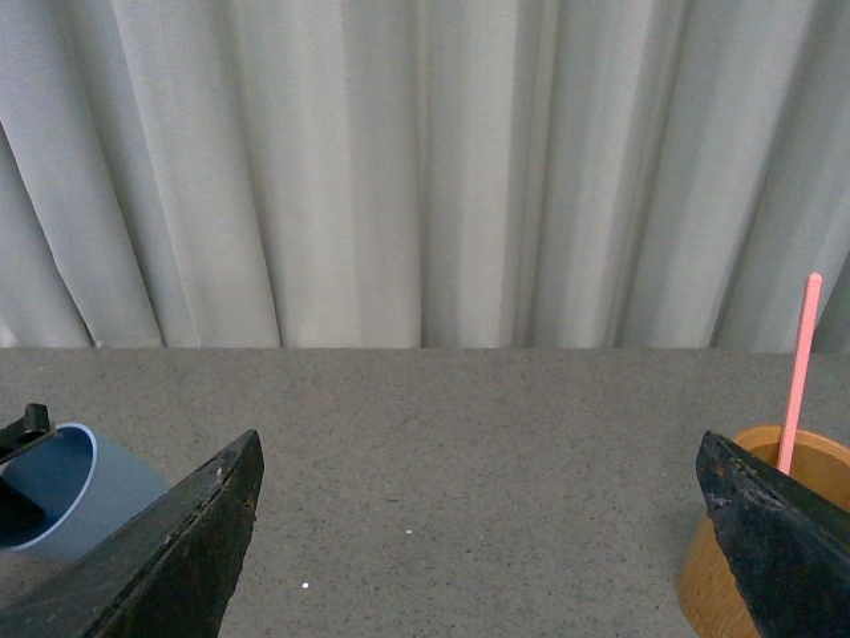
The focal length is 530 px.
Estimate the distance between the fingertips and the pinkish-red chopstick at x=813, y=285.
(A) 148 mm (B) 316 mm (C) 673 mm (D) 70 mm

(B)

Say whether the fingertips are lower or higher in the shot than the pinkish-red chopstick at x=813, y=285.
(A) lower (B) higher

(A)

